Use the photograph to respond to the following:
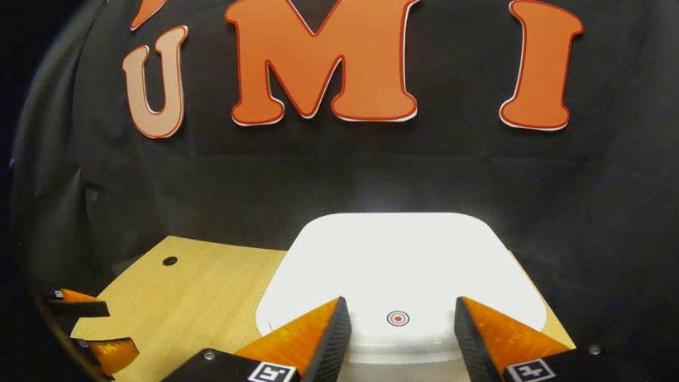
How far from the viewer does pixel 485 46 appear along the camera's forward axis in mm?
314

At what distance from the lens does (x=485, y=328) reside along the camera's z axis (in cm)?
9.3

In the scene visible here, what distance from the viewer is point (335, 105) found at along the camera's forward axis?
421 millimetres

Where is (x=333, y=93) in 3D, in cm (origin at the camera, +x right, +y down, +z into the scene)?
(-1.5, -18.1, 41.0)

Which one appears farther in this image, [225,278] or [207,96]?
[225,278]

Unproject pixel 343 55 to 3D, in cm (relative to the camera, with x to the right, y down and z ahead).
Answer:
(-0.4, -23.9, 36.7)

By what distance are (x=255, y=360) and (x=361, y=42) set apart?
432 millimetres

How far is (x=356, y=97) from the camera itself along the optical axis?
40.6cm

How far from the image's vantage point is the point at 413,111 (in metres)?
0.400

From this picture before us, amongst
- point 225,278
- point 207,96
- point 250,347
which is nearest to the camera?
point 250,347

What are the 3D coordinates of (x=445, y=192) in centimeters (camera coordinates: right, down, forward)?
(20.4, 0.3, 48.3)

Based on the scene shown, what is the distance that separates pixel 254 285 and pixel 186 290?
0.210 metres

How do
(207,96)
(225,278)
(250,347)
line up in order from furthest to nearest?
(225,278) > (207,96) > (250,347)

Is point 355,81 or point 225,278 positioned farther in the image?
point 225,278

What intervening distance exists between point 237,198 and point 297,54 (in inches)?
15.07

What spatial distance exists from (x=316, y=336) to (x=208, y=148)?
0.532 m

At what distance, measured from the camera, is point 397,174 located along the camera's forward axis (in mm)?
480

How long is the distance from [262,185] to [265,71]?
0.869ft

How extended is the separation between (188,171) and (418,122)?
541 millimetres

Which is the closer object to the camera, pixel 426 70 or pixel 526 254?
pixel 426 70

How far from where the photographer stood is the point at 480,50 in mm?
320

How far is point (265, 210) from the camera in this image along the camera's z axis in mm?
599

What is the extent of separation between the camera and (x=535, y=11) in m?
0.245
